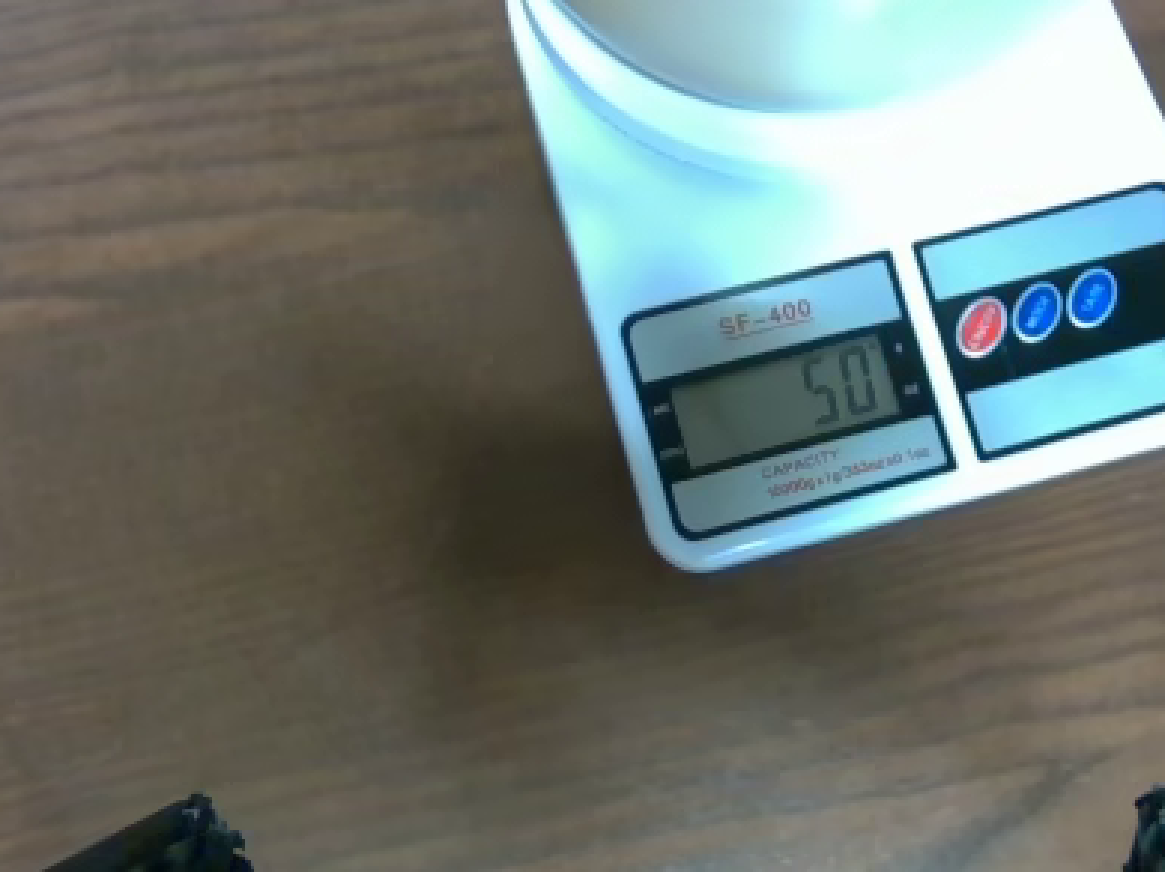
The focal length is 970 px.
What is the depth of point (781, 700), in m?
0.228
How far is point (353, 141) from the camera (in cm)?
26.0
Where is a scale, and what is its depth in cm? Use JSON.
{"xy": [906, 294], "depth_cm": 23.1}
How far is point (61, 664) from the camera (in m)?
0.228
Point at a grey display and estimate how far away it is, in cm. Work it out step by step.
Location: (819, 392)
Edges: (682, 428), (888, 374)
Span in the image = √((888 - 682)² + (428 - 374)²) = 213 px
Physical span ≈ 5.0 cm
Depth = focal length · physical span / span in the image = 970 · 5.0 / 213 = 22.8 cm
